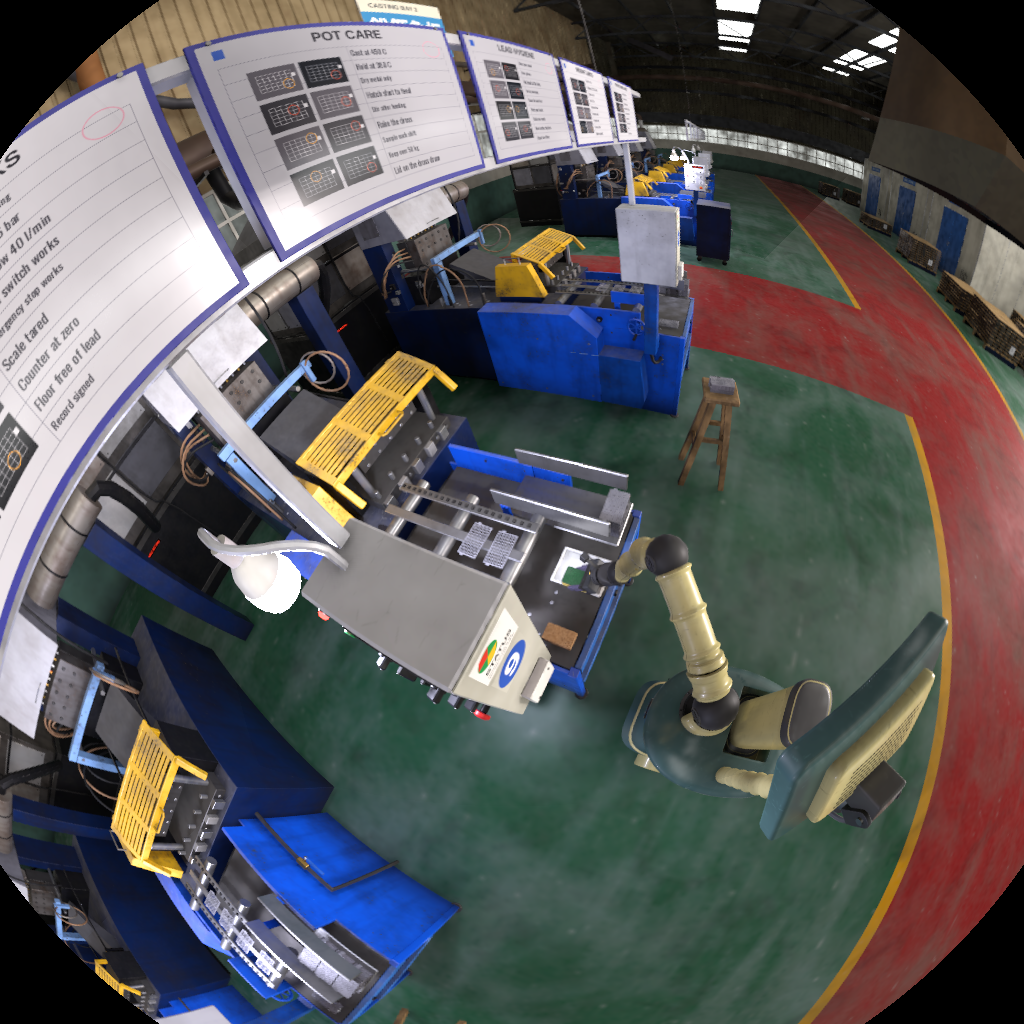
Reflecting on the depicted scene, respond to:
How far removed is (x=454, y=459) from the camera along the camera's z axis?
178.0 cm

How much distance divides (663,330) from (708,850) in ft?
9.966

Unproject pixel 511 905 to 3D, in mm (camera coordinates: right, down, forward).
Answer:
(-2, 1966, 1128)

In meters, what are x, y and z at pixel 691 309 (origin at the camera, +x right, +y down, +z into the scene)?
(1.323, -1.492, 2.264)

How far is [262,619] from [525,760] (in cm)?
220.4

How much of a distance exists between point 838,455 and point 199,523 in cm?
521.3

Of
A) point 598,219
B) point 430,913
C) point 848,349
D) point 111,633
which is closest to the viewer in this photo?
point 430,913

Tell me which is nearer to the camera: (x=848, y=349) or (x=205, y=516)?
(x=205, y=516)

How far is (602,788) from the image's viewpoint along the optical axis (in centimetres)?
143.7

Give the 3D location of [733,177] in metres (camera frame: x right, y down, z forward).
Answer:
(10.933, -16.511, 10.827)

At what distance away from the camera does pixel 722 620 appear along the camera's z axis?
1763 mm

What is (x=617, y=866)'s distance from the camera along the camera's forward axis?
3.852 feet

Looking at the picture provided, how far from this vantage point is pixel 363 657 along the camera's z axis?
2.085m

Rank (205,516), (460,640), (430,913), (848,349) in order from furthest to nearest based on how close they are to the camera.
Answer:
(848,349)
(205,516)
(430,913)
(460,640)

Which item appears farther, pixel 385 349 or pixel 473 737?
pixel 385 349

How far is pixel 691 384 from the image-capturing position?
9.181 feet

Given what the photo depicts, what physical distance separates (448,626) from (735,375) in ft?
11.107

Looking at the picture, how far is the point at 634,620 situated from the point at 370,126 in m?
2.136

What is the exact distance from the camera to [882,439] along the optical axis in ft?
6.752

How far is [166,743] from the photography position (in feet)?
2.841

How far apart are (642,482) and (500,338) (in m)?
1.471

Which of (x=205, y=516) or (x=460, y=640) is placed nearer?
(x=460, y=640)

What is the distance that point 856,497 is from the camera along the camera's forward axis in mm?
1890
